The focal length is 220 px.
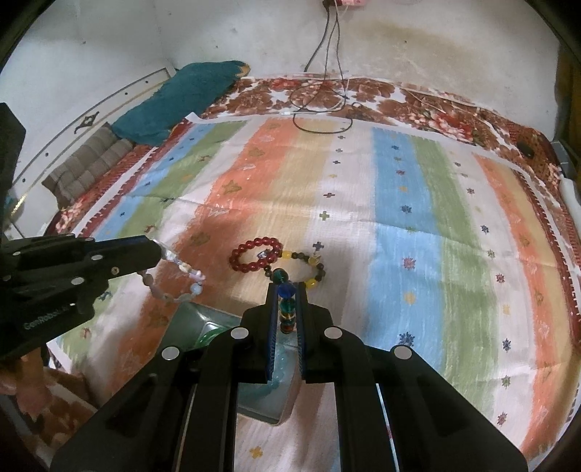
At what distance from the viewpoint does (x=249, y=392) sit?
8.04 inches

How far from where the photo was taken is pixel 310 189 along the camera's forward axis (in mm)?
408

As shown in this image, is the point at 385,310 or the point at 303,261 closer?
the point at 385,310

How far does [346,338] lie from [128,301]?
35.2 cm

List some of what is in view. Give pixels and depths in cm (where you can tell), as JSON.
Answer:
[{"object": "grey tray", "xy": [203, 320], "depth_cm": 24.4}, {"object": "pale bead bracelet", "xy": [178, 276]}]

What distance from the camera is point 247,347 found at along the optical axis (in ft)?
0.24

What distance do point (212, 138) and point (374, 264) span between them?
573 mm

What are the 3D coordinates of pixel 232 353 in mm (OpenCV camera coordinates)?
(-19, 39, 66)

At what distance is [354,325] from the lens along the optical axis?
246mm

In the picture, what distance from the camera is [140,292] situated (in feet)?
0.95

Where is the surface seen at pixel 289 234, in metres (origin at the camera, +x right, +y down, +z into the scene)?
(0.000, -0.005, 0.349)

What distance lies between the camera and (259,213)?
382mm

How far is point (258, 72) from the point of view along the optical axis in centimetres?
85.5

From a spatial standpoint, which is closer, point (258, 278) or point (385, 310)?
point (385, 310)

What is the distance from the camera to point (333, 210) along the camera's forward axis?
365 millimetres

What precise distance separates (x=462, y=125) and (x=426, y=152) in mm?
339

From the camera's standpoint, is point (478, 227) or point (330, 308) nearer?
point (330, 308)

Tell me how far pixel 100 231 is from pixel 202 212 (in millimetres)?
296
